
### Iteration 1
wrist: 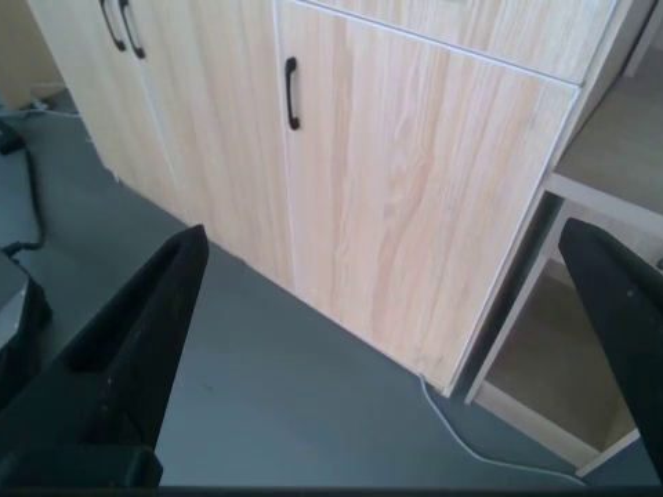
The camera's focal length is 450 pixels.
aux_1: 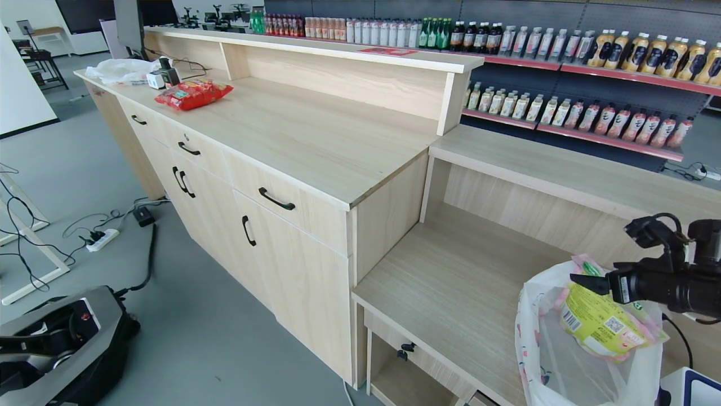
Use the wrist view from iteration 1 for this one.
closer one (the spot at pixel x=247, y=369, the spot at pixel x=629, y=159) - The spot at pixel x=629, y=159
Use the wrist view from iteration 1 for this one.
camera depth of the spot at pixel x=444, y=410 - 104.4 cm

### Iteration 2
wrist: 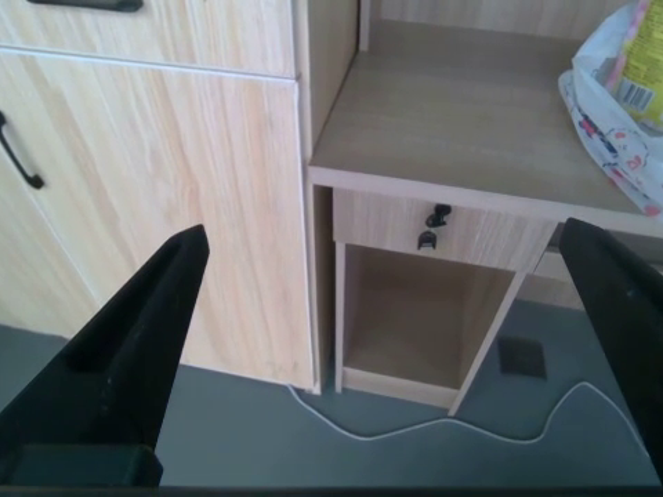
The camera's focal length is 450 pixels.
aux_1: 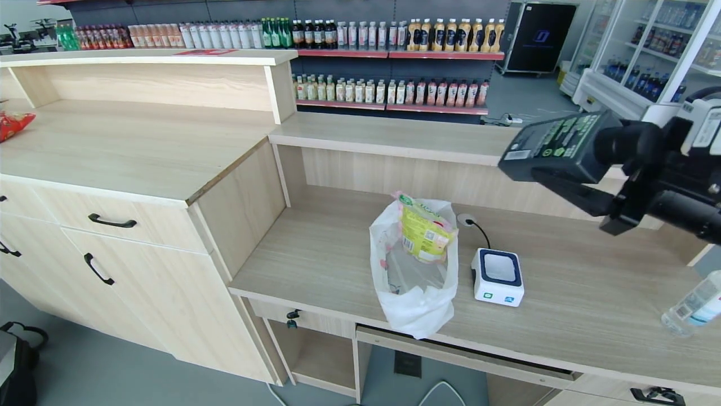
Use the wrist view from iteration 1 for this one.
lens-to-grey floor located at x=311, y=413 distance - 104.6 cm
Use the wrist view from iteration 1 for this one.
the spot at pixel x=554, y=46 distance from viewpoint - 47.7 cm
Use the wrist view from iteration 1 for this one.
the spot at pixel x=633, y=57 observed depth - 69.6 cm
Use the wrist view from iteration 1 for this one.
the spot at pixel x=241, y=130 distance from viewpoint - 88.6 cm
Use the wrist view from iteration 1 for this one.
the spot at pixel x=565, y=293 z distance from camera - 110.3 cm
